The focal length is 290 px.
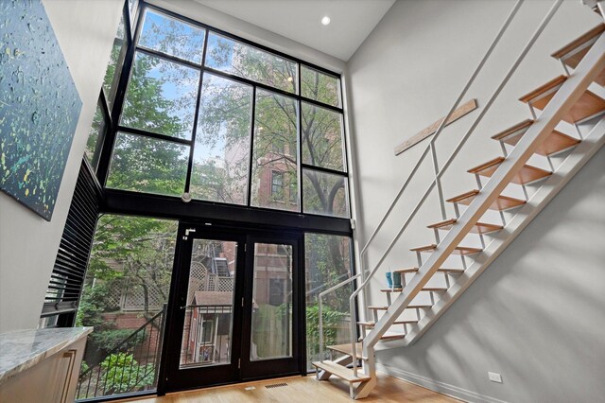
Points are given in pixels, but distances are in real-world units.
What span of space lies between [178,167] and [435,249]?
3711mm

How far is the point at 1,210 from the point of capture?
4.90 feet

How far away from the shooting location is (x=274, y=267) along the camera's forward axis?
15.3 feet

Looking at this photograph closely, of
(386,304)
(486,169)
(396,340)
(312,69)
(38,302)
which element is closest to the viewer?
(38,302)

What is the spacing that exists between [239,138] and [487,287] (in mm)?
4211

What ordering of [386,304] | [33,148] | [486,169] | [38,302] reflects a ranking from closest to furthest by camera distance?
[33,148] → [38,302] → [486,169] → [386,304]

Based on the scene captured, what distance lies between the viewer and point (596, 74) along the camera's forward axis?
2133 mm

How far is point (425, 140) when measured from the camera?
4.23m

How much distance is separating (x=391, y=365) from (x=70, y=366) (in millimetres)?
3982

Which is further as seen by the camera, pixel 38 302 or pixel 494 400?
pixel 494 400

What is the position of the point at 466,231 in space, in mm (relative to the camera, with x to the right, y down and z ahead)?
(1585, 288, 2775)

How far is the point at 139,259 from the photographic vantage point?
3826 mm

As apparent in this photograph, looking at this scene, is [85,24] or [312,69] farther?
[312,69]

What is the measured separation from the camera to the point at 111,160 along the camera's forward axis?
395 centimetres

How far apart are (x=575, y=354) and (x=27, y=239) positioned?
429cm

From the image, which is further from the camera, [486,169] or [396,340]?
[396,340]

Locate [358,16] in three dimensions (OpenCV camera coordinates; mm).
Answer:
(1105, -3631, 5645)

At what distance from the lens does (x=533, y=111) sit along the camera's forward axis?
95.2 inches

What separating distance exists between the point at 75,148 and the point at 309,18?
16.1 ft

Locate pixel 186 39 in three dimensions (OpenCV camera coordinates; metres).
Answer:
(-2.09, -2.93, 5.20)

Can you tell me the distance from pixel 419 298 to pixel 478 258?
1097mm

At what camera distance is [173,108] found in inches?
183

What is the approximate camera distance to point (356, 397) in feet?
10.9
